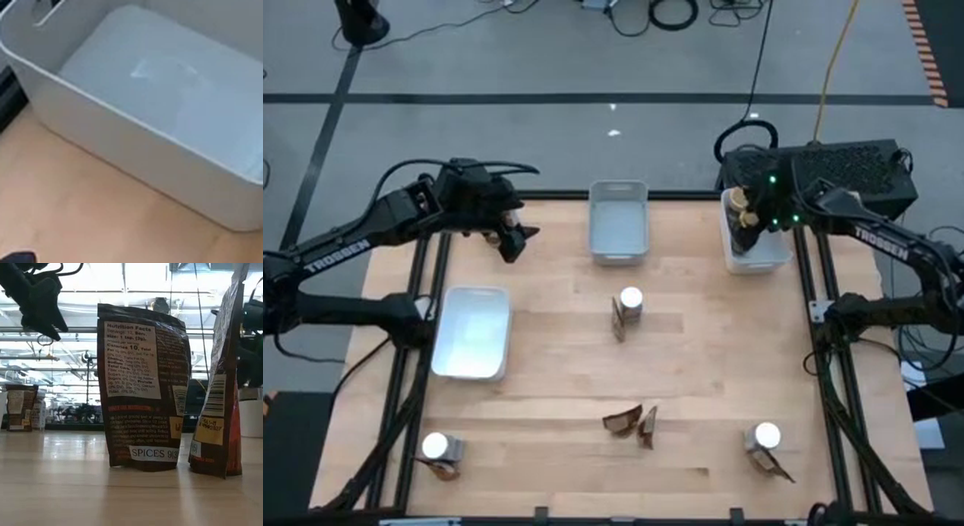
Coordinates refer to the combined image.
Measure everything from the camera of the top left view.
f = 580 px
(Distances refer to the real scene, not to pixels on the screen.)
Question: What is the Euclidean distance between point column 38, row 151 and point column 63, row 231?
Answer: About 60 mm

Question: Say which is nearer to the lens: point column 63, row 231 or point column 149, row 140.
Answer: Point column 149, row 140

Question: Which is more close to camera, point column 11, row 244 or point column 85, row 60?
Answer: Point column 11, row 244

